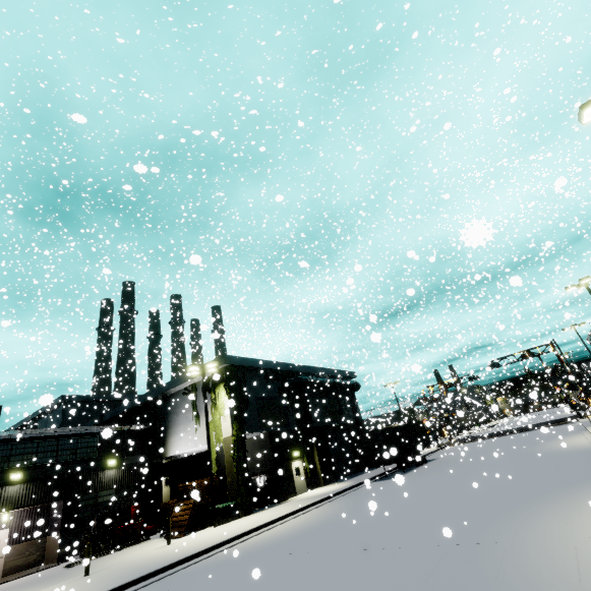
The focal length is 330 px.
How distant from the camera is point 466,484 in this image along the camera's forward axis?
16.8 meters

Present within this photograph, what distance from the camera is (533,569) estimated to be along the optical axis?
672cm

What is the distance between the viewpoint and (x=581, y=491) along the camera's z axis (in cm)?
1117

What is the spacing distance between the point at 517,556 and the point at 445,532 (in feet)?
11.7

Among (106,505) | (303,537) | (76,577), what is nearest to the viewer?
(303,537)

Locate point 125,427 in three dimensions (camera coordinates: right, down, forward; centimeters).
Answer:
(-1403, 1103, 2691)

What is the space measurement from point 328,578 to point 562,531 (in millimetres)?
5928

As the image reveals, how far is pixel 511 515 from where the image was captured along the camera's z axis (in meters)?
10.4

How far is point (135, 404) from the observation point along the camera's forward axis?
3085 centimetres

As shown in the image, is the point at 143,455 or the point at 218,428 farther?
the point at 143,455

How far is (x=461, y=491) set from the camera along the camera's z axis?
50.7ft

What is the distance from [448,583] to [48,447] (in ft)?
85.8

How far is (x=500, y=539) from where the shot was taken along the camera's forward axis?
8635mm

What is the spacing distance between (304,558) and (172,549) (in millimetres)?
8865

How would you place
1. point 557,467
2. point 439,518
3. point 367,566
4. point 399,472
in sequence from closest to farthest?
point 367,566 < point 439,518 < point 557,467 < point 399,472

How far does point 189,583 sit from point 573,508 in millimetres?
12117

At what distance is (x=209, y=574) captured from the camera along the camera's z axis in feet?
37.8

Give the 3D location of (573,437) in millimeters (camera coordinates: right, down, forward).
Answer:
(21063, 10943, 25373)

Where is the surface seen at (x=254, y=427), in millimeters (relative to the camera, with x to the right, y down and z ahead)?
(-3263, 10619, 26068)

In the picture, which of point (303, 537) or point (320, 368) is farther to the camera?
point (320, 368)

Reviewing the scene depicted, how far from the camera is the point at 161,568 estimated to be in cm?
1275

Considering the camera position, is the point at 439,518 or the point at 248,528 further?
the point at 248,528

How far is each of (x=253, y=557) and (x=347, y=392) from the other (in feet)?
96.0
